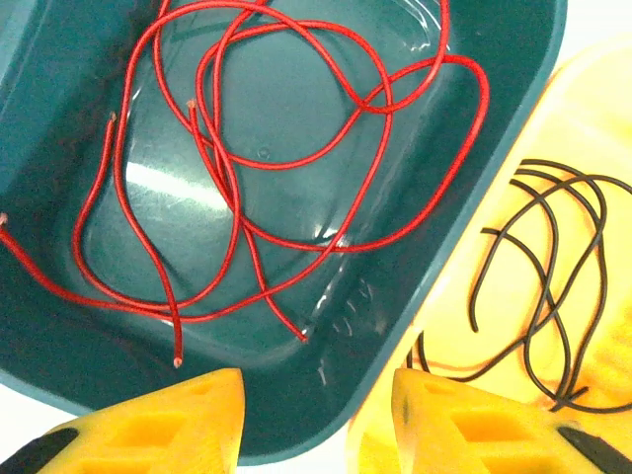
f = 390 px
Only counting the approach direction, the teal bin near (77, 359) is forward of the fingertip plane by 5.5cm.
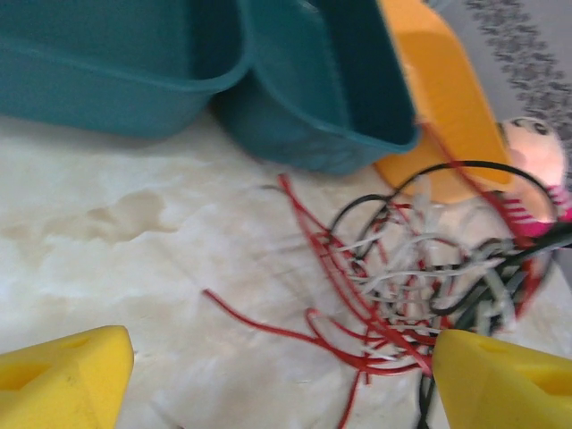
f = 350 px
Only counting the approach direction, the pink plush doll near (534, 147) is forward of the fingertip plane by 33.0cm.
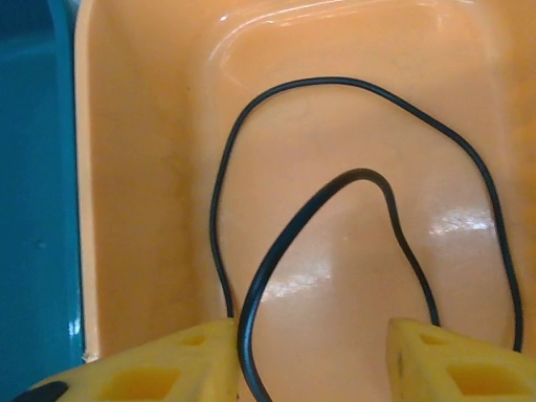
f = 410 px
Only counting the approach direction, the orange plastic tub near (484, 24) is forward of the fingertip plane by 11.0cm.
